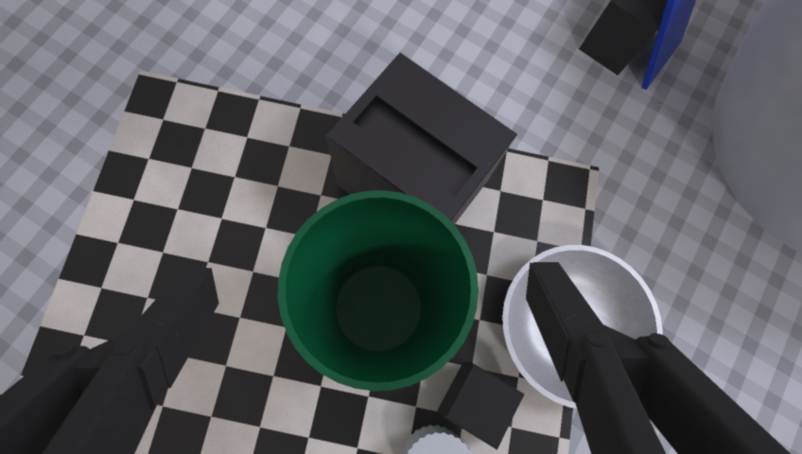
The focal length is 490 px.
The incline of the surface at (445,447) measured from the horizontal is 0°.
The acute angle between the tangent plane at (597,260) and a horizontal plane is 59°.
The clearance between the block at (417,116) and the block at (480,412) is 7 centimetres.
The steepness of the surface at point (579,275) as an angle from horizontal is 38°.
